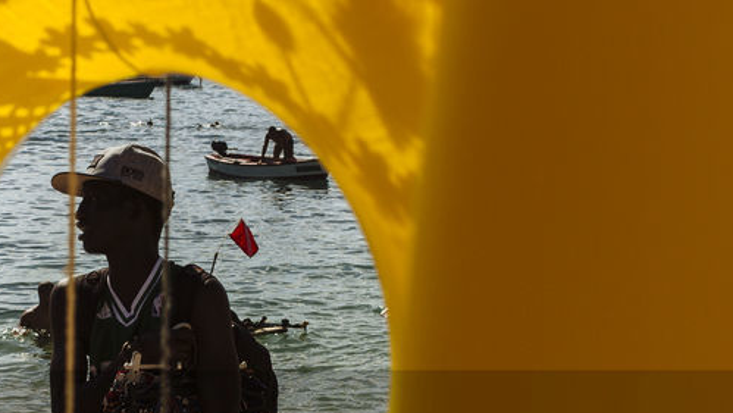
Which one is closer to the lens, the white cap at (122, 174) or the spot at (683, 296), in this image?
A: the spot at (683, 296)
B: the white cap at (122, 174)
A
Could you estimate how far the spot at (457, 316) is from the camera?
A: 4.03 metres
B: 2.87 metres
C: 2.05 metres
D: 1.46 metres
B
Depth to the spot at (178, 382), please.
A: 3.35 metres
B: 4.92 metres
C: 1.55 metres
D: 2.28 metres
B
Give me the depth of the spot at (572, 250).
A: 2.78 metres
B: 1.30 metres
A
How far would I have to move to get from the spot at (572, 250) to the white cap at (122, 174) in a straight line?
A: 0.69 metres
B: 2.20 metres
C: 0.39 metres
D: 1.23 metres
B
